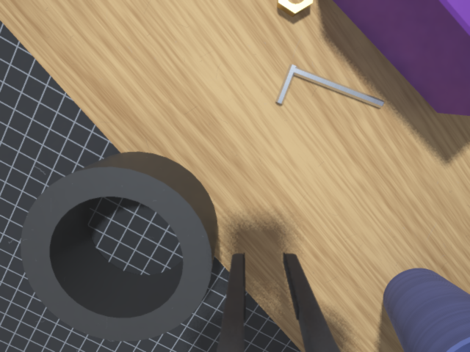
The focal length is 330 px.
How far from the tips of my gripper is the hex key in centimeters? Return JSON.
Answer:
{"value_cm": 11.5}
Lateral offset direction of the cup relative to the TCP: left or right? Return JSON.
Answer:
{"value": "right"}
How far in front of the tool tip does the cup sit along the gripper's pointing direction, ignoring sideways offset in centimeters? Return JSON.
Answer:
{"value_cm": 2.5}
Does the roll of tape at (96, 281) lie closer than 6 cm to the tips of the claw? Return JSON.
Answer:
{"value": false}
